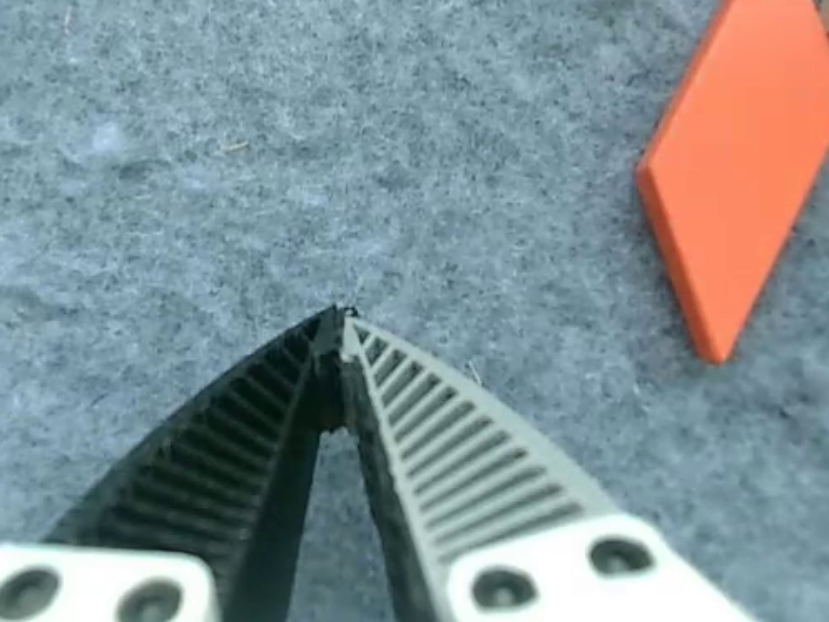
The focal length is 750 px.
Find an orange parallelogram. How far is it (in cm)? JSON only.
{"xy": [739, 146], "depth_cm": 12.4}
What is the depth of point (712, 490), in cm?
12.8
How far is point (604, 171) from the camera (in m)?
0.134
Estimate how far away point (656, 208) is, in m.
0.125
